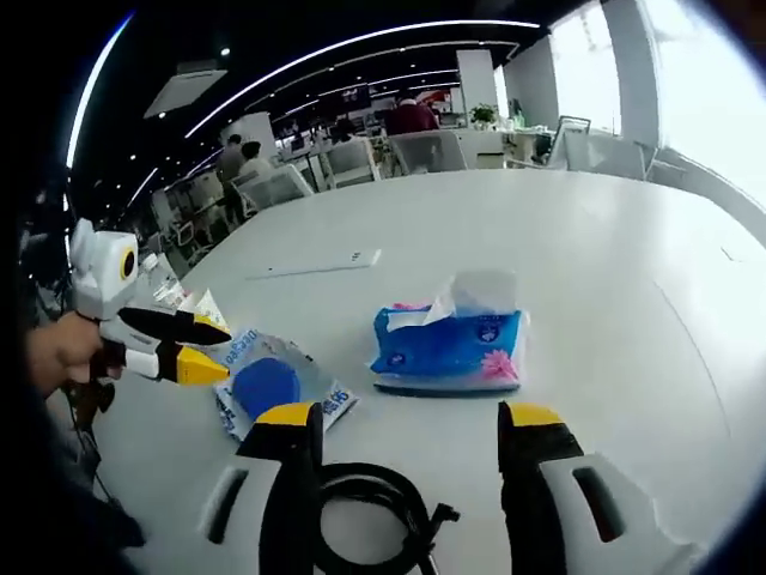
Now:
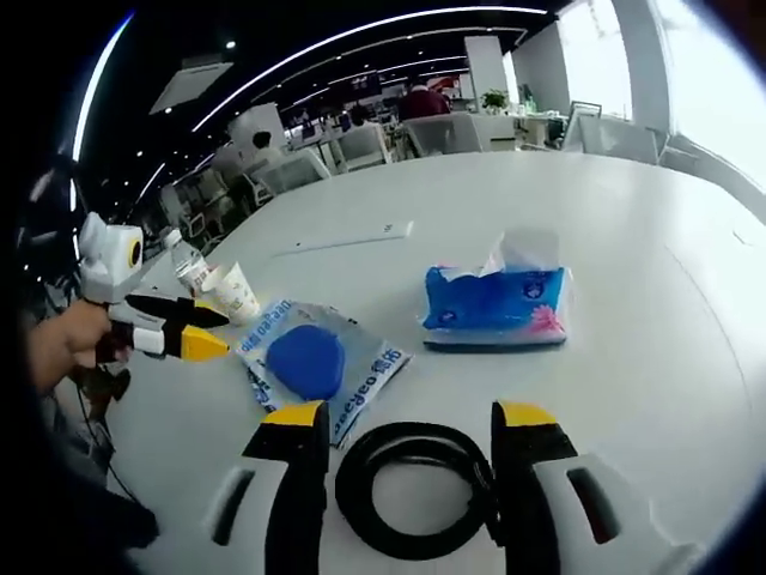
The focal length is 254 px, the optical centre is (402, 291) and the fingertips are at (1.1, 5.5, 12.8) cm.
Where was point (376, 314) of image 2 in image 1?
[333, 350]
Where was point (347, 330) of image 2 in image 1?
[304, 366]
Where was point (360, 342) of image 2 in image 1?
[314, 379]
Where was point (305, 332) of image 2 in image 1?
[267, 364]
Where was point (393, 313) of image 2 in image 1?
[348, 350]
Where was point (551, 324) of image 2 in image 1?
[502, 371]
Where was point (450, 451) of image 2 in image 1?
[388, 491]
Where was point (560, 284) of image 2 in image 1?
[516, 328]
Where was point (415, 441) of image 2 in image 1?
[358, 480]
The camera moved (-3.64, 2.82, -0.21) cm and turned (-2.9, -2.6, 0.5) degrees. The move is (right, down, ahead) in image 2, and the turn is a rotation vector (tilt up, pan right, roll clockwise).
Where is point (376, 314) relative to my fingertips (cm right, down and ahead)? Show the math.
In image 1: (333, 350)
Lens distortion: too large to triangulate
Depth ≈ 29.5 cm
Right of the camera = (x − centre x) × depth ÷ focal length = (376 − 402) × 29.5 ÷ 254 = -3.0 cm
Down from the camera = (y − centre y) × depth ÷ focal length = (314 − 291) × 29.5 ÷ 254 = 2.7 cm
From the fingertips = (right, down, depth) − fingertips = (-3.0, 2.7, 29.5) − (1.1, 5.5, 12.8) = (-4.1, -2.8, 16.7) cm
Between the fingers? no
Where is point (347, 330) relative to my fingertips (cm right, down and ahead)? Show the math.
In image 1: (304, 366)
Lens distortion: too large to triangulate
Depth ≈ 26.8 cm
Right of the camera ≈ -6.0 cm
Down from the camera ≈ 4.2 cm
From the fingertips = (right, down, depth) − fingertips = (-6.0, 4.2, 26.8) − (1.1, 5.5, 12.8) = (-7.1, -1.3, 14.0) cm
Between the fingers? no
